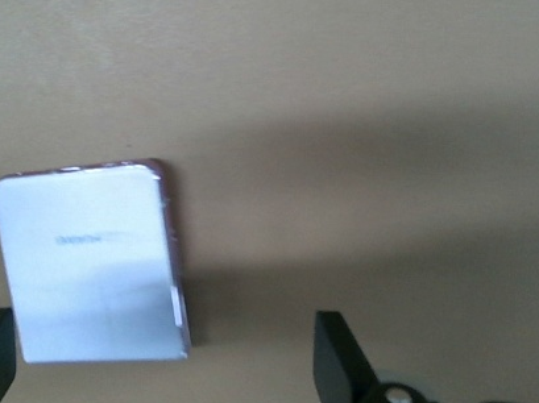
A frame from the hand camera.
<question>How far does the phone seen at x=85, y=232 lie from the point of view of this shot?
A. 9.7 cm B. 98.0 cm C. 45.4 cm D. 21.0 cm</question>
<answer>D.</answer>
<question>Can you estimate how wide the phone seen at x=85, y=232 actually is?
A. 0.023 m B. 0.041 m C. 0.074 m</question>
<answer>C.</answer>
